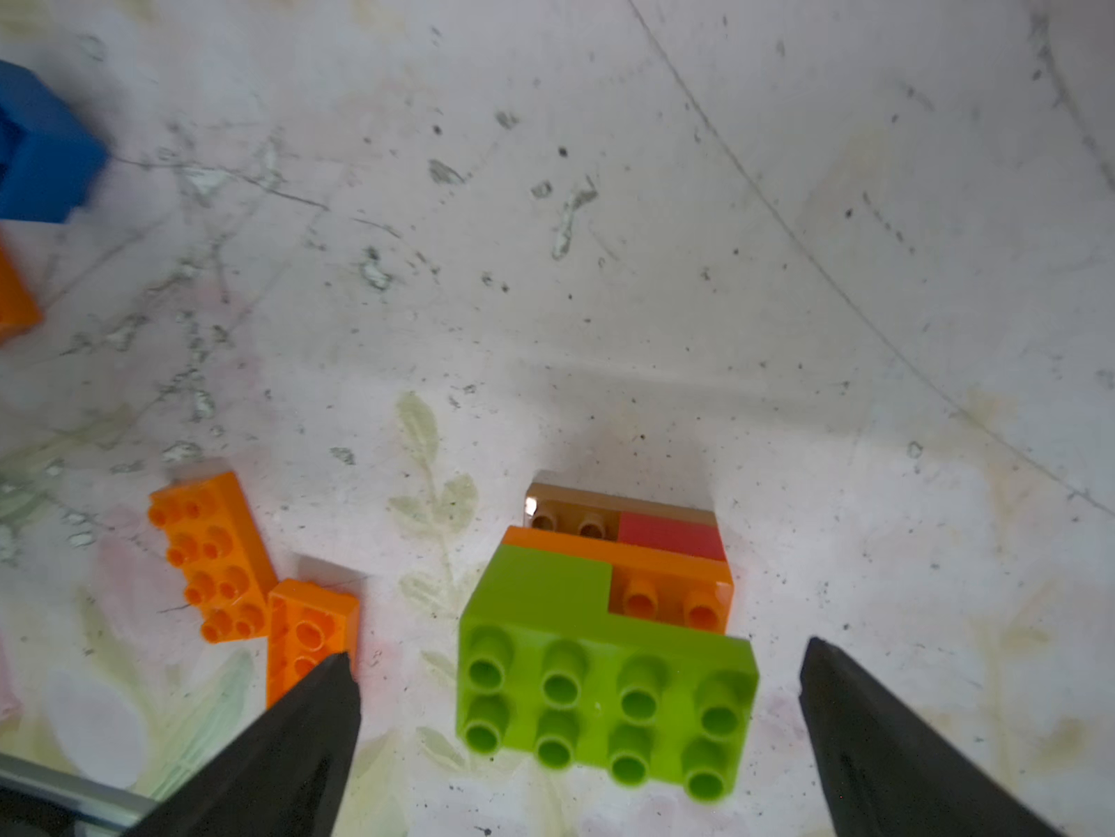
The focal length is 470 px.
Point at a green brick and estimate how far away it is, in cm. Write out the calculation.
Position in the image: (626, 695)
Edge pixels: (459, 641), (752, 703)
Size in the image = sqrt((752 - 459)^2 + (703 - 641)^2) = 299 px
Actual size ≈ 6.1 cm
Depth = focal length * actual size / size in the image = 470 * 6.1 / 299 = 9.6 cm
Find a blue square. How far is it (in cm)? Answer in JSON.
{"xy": [36, 187], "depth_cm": 14.4}
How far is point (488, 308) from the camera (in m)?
0.152
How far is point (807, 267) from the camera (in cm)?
13.6
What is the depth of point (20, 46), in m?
0.153
